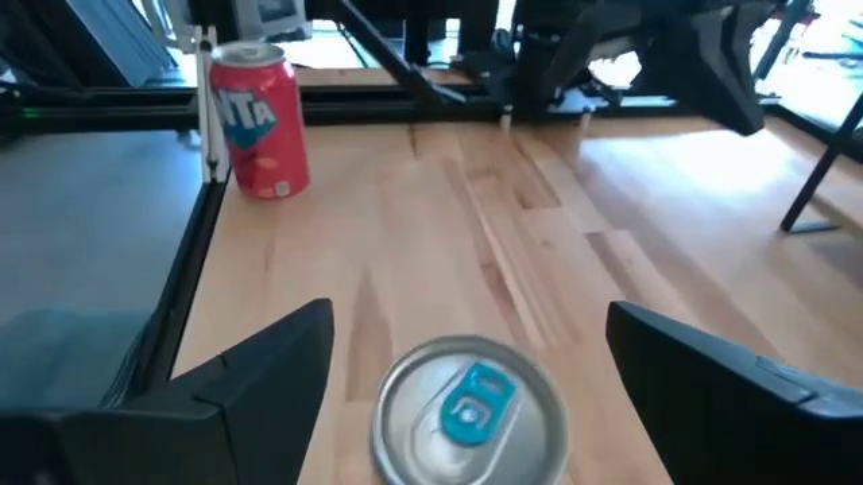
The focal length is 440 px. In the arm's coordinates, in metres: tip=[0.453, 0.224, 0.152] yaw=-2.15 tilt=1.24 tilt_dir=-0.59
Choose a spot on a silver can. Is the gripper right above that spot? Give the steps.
Silver can: pixel (468, 422)
Where the gripper would land: (474, 375)
Error right in the picture ≈ -0.002 m
Error up in the picture ≈ -0.015 m
Picture right, in the arm's axes = (cos(yaw), sin(yaw)) = (cos(-2.15), sin(-2.15)) = (-0.547, -0.837)
Picture up, in the arm's axes = (-sin(yaw), cos(yaw)) = (0.837, -0.547)
Move = error right × picture right + error up × picture up = -0.002 × (-0.547, -0.837) + (-0.015) × (0.837, -0.547) = (-0.011, 0.010) m
Goal = tip + move = (0.453, 0.224) + (-0.011, 0.010) = (0.442, 0.234) m
Distance to move = √((-0.011)² + 0.010²) = 0.015 m
Lined up (within 0.02 m)? 0.015 < 0.02, so yes
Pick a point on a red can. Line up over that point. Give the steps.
Red can: pixel (252, 80)
Where the gripper would land: (474, 375)
Error right in the picture ≈ -0.152 m
Error up in the picture ≈ 0.257 m
Picture right, in the arm's axes = (cos(yaw), sin(yaw)) = (cos(-2.15), sin(-2.15)) = (-0.547, -0.837)
Picture up, in the arm's axes = (-sin(yaw), cos(yaw)) = (0.837, -0.547)
Move = error right × picture right + error up × picture up = -0.152 × (-0.547, -0.837) + 0.257 × (0.837, -0.547) = (0.298, -0.013) m
Goal = tip + move = (0.453, 0.224) + (0.298, -0.013) = (0.751, 0.211) m
Distance to move = √(0.298² + (-0.013)²) = 0.298 m
Lined up before the move (within 0.02 m)? 0.298 ≥ 0.02, so no
